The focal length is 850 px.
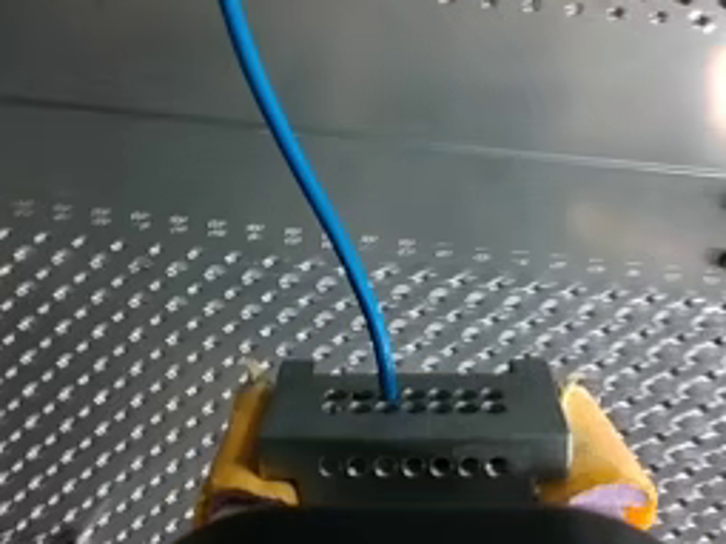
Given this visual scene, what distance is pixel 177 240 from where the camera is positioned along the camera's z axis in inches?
17.93

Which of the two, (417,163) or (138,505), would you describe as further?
(138,505)

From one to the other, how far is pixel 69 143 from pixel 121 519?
22.2cm

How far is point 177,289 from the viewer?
18.26 inches

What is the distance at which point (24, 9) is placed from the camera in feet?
1.40

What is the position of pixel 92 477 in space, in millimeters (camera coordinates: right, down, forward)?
(-157, 120, 505)

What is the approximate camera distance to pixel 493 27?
412mm

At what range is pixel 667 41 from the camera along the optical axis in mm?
408

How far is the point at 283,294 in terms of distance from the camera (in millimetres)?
460

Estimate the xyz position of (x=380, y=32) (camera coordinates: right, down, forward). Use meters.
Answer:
(0.008, -0.115, 0.416)

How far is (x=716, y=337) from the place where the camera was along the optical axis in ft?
1.49

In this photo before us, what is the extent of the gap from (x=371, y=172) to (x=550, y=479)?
33.7cm

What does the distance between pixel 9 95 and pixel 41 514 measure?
24.4 cm

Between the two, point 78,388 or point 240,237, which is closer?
point 240,237

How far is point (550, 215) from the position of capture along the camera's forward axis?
0.44m

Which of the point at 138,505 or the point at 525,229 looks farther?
the point at 138,505

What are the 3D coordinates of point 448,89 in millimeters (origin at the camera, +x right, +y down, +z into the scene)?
(42, -89, 422)

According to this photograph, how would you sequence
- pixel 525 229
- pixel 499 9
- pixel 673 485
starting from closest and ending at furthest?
pixel 499 9 < pixel 525 229 < pixel 673 485

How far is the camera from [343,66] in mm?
422

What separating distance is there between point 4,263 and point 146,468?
0.14 meters

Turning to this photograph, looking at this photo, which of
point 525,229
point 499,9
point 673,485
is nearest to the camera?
point 499,9

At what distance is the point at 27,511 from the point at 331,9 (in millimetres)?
338

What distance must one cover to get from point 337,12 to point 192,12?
7.0 centimetres
